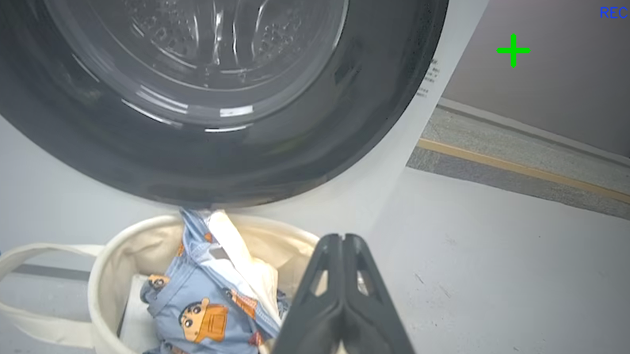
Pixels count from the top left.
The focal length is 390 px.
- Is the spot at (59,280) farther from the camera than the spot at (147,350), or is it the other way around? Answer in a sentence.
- Given the spot at (59,280) and the spot at (147,350), the farther one from the lens is the spot at (59,280).
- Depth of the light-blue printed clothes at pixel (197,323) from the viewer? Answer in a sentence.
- The light-blue printed clothes at pixel (197,323) have a depth from the camera of 41.3 centimeters.
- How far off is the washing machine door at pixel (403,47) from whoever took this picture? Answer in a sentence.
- The distance between the lens and the washing machine door at pixel (403,47) is 39.6 centimeters.
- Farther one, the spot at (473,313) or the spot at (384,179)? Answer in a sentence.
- Between the spot at (473,313) and the spot at (384,179), the greater distance from the camera belongs to the spot at (473,313).
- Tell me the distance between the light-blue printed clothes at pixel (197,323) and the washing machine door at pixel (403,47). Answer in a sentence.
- The vector from the light-blue printed clothes at pixel (197,323) to the washing machine door at pixel (403,47) has a length of 35.8 centimeters.
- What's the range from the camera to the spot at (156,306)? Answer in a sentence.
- As far as I can tell, the spot at (156,306) is 42.1 centimeters from the camera.
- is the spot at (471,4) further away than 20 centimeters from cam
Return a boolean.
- True
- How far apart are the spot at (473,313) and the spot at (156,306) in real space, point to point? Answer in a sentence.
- The distance from the spot at (473,313) to the spot at (156,306) is 64.3 centimeters.
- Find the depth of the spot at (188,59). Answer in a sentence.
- The spot at (188,59) appears at a camera distance of 45.9 centimeters.
